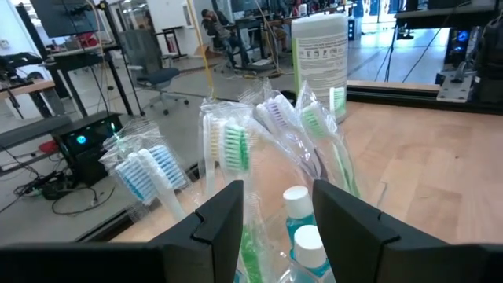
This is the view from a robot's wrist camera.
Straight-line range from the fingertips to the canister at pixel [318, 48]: 42cm.
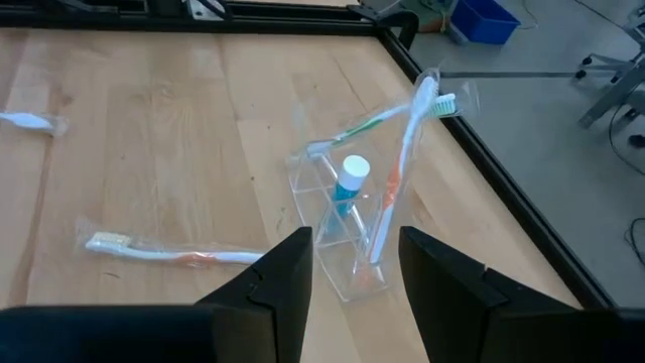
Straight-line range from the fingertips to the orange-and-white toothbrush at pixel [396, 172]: 16cm.
